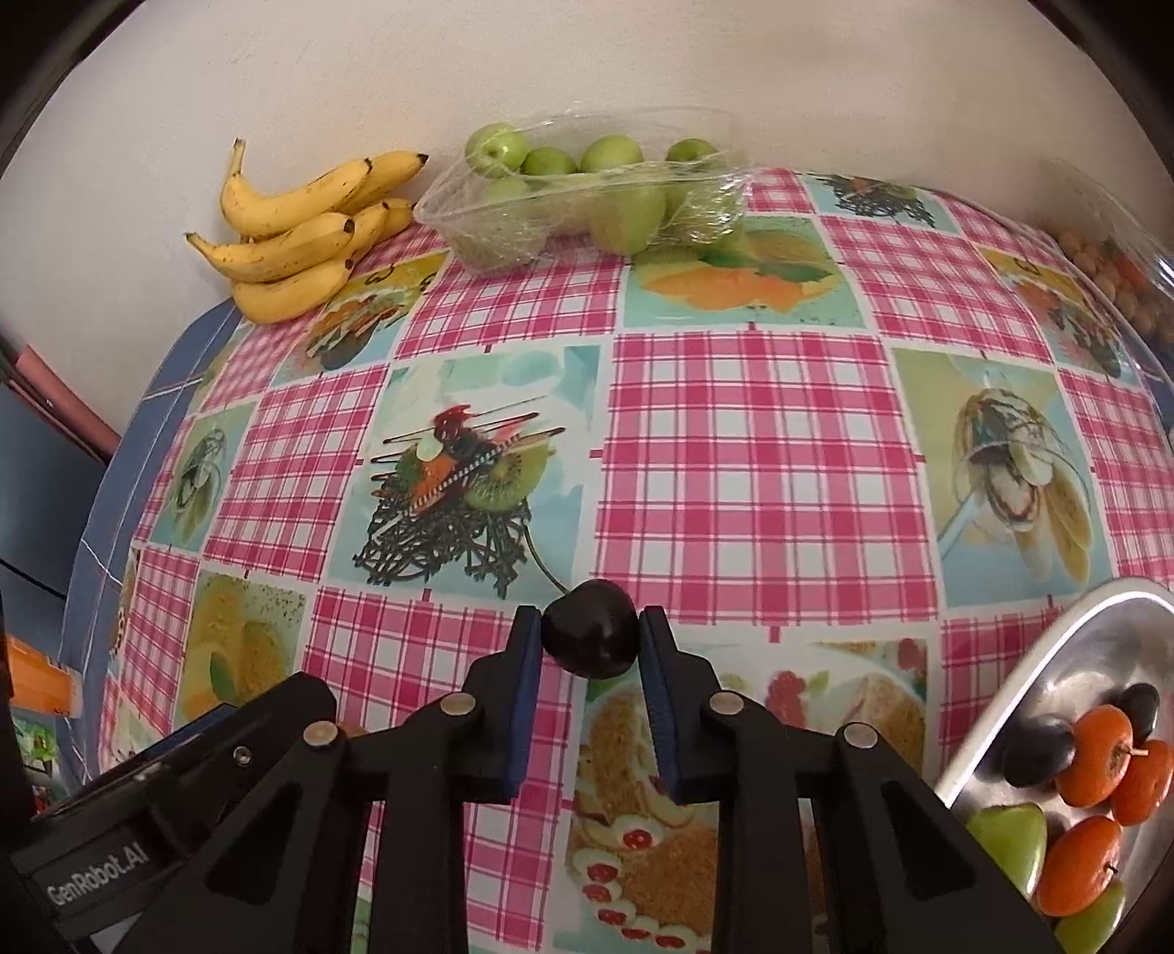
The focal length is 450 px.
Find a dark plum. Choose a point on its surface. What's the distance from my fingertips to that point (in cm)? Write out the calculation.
Where the fingertips would meet: at (589, 628), depth ≈ 12.9 cm
Dark plum: at (588, 637), depth ≈ 11.0 cm
Forward = object depth - fingertip depth = 11.0 - 12.9 = -1.9 cm
Right of the fingertips ≈ 0.0 cm
Down from the fingertips ≈ -0.3 cm
Total distance = √(forward² + right² + down²) = √((-1.9)² + 0.0² + (-0.3)²) = 1.9 cm
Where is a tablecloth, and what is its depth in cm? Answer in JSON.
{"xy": [756, 470], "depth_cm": 14.9}
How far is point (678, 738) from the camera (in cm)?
7.2
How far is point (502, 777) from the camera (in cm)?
6.3
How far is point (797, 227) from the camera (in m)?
0.206
